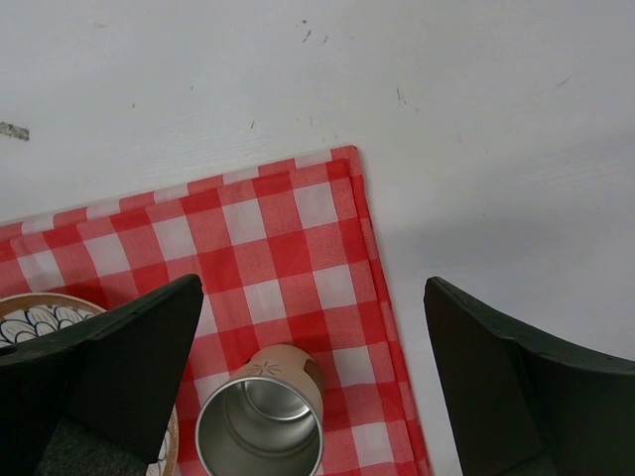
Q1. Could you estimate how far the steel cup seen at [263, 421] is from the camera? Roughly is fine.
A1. Approximately 29 cm

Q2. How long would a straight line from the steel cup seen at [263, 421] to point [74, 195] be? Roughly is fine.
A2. Approximately 24 cm

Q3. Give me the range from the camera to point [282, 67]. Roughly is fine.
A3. Approximately 30 cm

